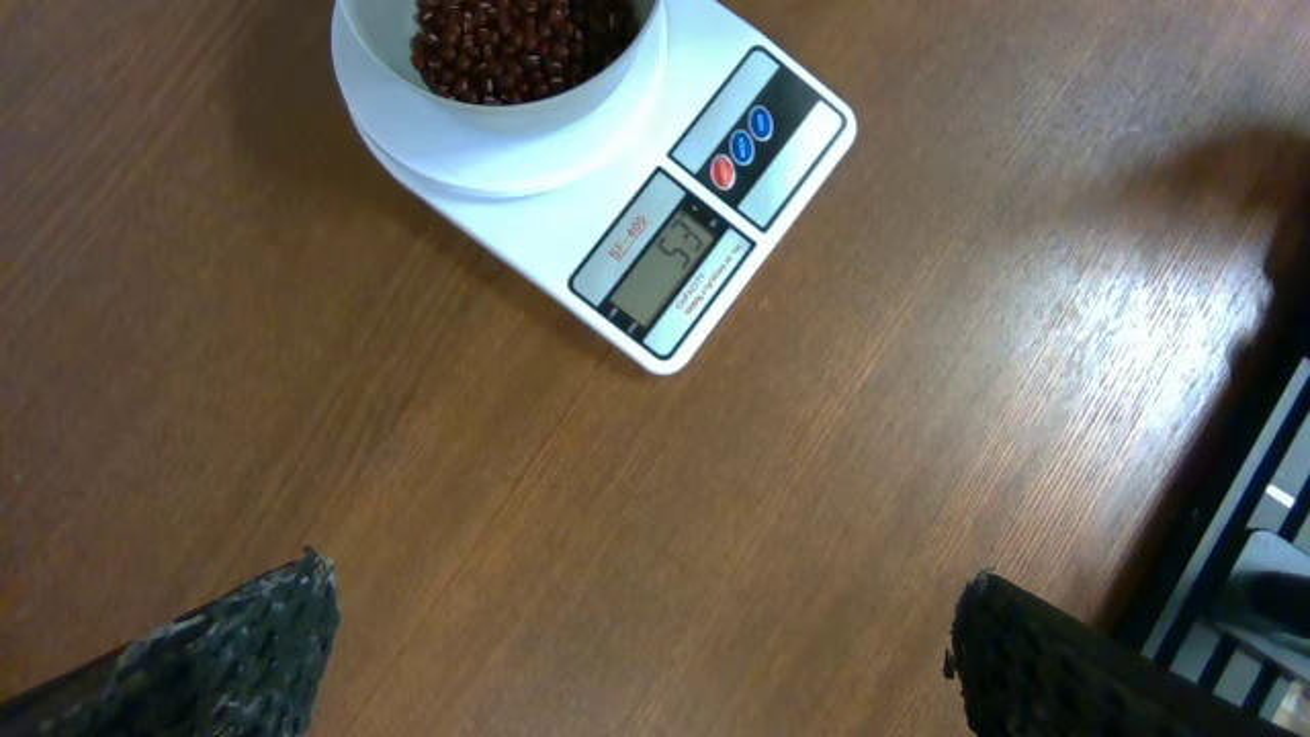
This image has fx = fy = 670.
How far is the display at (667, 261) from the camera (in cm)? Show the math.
True span: about 5.1 cm
Edges: (629, 313), (698, 221)
Span in the image = sqrt((698 - 629)^2 + (313 - 221)^2) = 115 px
Distance from the camera = focal length * true span / span in the image = 670 * 5.1 / 115 = 29.7 cm
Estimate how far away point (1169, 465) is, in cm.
30.6
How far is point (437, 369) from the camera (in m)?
0.304
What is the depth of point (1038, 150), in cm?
32.1
